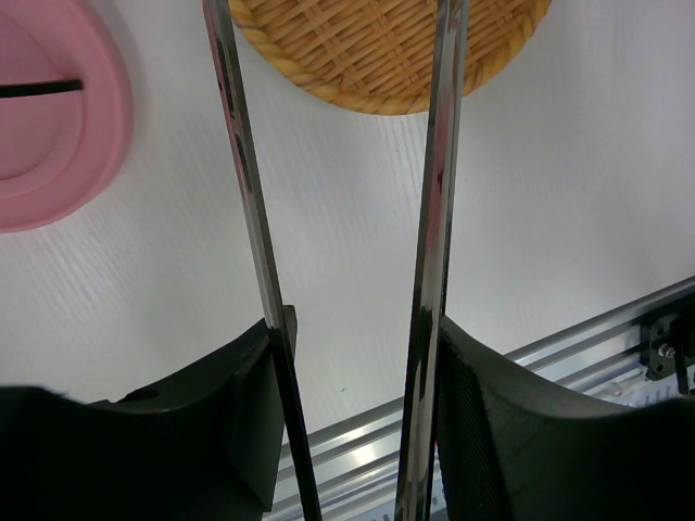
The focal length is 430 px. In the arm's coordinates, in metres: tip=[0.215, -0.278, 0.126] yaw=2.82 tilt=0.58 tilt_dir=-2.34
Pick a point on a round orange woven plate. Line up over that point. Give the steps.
Round orange woven plate: at (358, 54)
Going straight down, the gripper lands at: (307, 231)
Gap right in the image ≈ 0.027 m
Gap up in the image ≈ 0.093 m
Image right, in the arm's axes = (cos(yaw), sin(yaw)) = (cos(2.82), sin(2.82)) = (-0.949, 0.316)
Image up, in the arm's axes = (-sin(yaw), cos(yaw)) = (-0.316, -0.949)
Move = gap right * image right + gap up * image up = 0.027 * (-0.949, 0.316) + 0.093 * (-0.316, -0.949) = (-0.055, -0.080) m
Target = tip + move = (0.215, -0.278) + (-0.055, -0.080) = (0.160, -0.358) m
Length of the move = sqrt((-0.055)^2 + (-0.080)^2) = 0.097 m
Lined up to begin with (within 0.02 m)? 0.097 >= 0.02, so no
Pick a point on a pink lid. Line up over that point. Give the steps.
Pink lid: at (63, 140)
Going straight down, the gripper lands at: (307, 231)
Gap right in the image ≈ -0.109 m
Gap up in the image ≈ 0.059 m
Image right, in the arm's axes = (cos(yaw), sin(yaw)) = (cos(2.82), sin(2.82)) = (-0.949, 0.316)
Image up, in the arm's axes = (-sin(yaw), cos(yaw)) = (-0.316, -0.949)
Move = gap right * image right + gap up * image up = -0.109 * (-0.949, 0.316) + 0.059 * (-0.316, -0.949) = (0.085, -0.090) m
Target = tip + move = (0.215, -0.278) + (0.085, -0.090) = (0.300, -0.368) m
Length of the move = sqrt(0.085^2 + (-0.090)^2) = 0.124 m
Lined up to begin with (within 0.02 m)? 0.124 >= 0.02, so no
